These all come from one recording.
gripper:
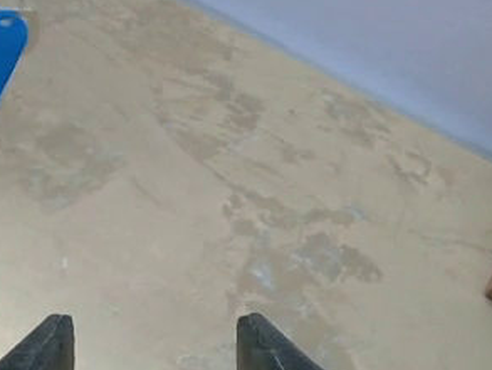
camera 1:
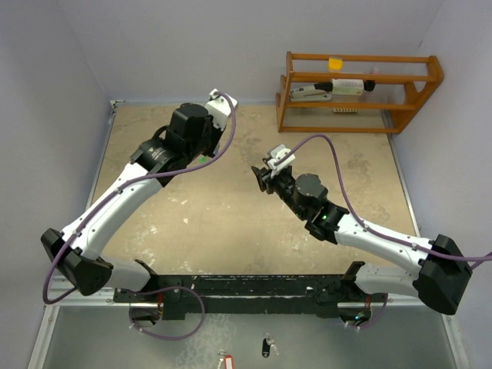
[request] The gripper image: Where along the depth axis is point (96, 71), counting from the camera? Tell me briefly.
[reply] Roughly 23.3 inches from the viewpoint.
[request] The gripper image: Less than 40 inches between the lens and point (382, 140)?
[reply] yes
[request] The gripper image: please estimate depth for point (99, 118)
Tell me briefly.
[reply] Depth: 21.7 inches.
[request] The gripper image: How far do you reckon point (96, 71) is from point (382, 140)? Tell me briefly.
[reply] My estimate is 10.2 inches.
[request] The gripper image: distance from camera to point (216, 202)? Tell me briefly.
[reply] Roughly 20.1 inches from the viewpoint.
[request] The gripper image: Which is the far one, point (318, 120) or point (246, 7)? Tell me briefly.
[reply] The farther one is point (246, 7).
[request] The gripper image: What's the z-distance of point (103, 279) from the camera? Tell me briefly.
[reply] Maybe 17.4 inches.
